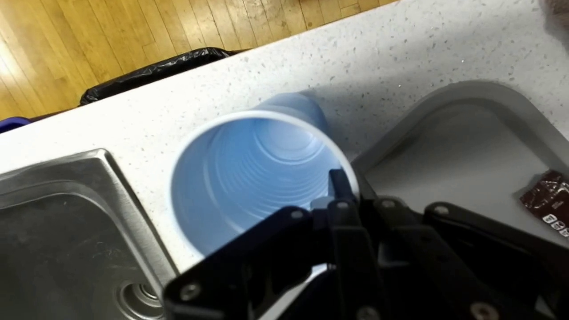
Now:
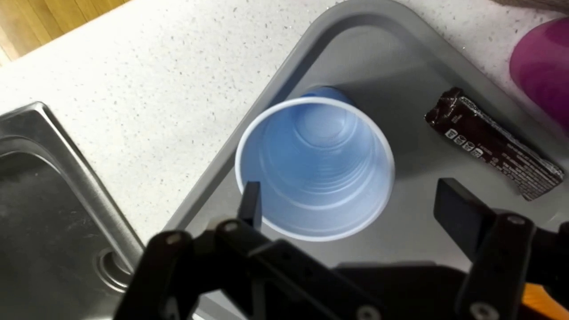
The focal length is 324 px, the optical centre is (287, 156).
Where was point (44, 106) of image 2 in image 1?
[107, 153]
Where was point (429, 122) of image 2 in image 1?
[525, 203]
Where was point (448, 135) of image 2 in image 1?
[545, 219]
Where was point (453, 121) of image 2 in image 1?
[553, 206]
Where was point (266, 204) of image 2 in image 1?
hidden
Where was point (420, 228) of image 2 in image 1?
hidden
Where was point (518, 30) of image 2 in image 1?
out of view
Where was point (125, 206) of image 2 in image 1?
[178, 255]
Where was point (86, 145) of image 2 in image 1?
[145, 194]
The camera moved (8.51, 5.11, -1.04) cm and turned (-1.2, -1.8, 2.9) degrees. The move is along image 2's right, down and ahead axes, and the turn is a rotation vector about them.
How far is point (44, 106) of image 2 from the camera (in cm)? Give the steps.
In image 1: (107, 153)
Lens distortion: small
Without the rotation = (107, 153) rotated by (1.2, 1.8, -2.9) degrees = (120, 155)
Disparity in x = 120 - 44 = 76 px
Pixels from centre = 120 - 287 = -167 px
Depth = (focal length · move right - pixels from centre · move ahead) / disparity = (324 · 8.51 - (-167) · (-1.04)) / 76 = (2757.24 - 173.68) / 76 = 2583.56 / 76 = 34.0 cm
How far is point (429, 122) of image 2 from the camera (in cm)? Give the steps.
In image 1: (525, 203)
Lens distortion: small
Without the rotation = (525, 203) rotated by (1.2, 1.8, -2.9) degrees = (542, 185)
Disparity in x = 542 - 429 = 113 px
Pixels from centre = 542 - 287 = 255 px
Depth = (focal length · move right - pixels from centre · move ahead) / disparity = (324 · 8.51 - 255 · (-1.04)) / 113 = (2757.24 - (-265.2)) / 113 = 3022.44 / 113 = 26.7 cm
